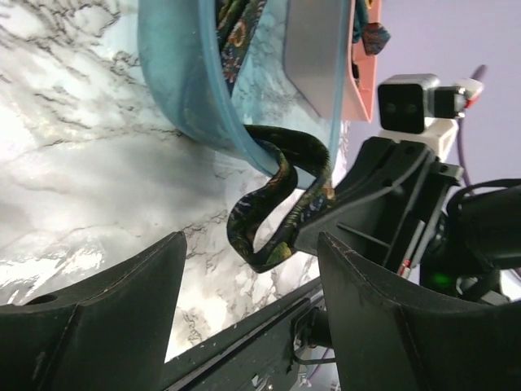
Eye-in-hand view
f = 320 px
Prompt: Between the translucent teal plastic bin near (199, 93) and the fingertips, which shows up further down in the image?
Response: the fingertips

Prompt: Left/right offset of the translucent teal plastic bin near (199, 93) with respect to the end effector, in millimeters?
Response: left: 23 millimeters

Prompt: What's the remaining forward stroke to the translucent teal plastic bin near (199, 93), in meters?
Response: 0.054 meters

